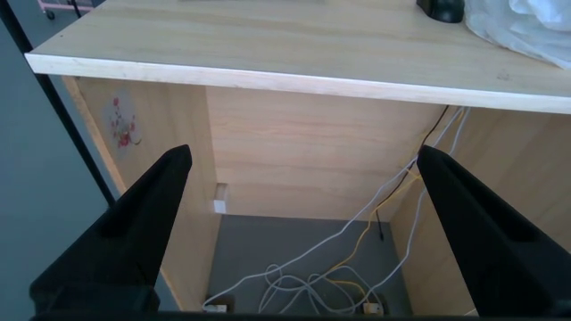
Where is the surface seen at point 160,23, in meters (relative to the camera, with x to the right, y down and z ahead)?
(-0.131, -0.159, 0.312)

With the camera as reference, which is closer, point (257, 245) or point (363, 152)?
point (363, 152)

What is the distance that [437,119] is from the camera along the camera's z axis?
873 millimetres

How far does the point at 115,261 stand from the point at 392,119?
0.901 m

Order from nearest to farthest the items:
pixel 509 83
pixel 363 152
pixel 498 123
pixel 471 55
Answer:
1. pixel 509 83
2. pixel 471 55
3. pixel 498 123
4. pixel 363 152

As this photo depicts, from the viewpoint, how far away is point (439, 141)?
910mm

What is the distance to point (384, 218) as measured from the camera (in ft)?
4.030

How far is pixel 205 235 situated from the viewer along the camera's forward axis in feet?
3.115

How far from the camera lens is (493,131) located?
71.3cm

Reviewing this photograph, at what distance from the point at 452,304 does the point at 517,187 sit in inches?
15.74

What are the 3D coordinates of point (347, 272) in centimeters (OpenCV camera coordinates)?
(24.3, 37.9, 111.5)

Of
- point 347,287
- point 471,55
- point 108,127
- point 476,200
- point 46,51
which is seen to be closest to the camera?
point 476,200

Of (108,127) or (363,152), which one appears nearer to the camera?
(108,127)

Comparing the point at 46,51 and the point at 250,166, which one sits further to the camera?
the point at 250,166

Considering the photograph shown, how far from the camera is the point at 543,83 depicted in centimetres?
29.9

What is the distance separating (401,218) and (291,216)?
437 millimetres

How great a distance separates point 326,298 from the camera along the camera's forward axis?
3.467 ft

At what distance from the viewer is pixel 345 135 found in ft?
3.031

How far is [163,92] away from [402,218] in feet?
3.159

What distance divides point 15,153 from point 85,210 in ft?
1.396

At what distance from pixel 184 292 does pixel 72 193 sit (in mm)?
830

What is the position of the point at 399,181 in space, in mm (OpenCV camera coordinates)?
(422, 35, 1066)

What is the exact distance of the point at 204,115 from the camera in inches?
32.04
